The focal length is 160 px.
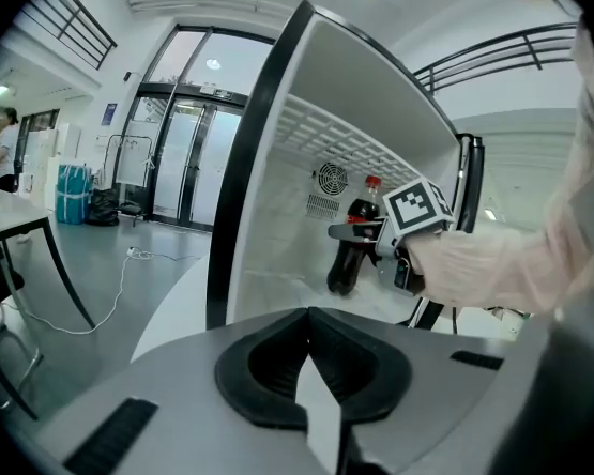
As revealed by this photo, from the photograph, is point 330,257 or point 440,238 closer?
point 440,238

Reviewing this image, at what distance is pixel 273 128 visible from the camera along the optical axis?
124mm

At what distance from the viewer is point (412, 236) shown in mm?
190

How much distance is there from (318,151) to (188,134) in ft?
11.019

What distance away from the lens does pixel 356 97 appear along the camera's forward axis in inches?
8.61

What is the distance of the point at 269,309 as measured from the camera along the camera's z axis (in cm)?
24.1

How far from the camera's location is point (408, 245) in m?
0.196

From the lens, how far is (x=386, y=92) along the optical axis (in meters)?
0.188

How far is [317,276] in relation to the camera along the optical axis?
0.426 m

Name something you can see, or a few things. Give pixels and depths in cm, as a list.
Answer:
- fridge [289, 188]: 35.3 cm
- bottle [351, 253]: 30.3 cm

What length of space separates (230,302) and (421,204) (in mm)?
248

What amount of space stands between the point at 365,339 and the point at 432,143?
0.425m

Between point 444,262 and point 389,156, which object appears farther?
point 389,156

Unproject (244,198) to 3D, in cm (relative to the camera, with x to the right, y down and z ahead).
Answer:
(-4.5, -3.3, 13.2)

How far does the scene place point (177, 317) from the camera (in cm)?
23.4

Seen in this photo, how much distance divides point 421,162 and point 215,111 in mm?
3471

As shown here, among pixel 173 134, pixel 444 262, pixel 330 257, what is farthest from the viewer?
pixel 173 134

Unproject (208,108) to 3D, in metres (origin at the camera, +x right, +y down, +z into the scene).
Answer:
(-1.689, -2.368, 2.312)
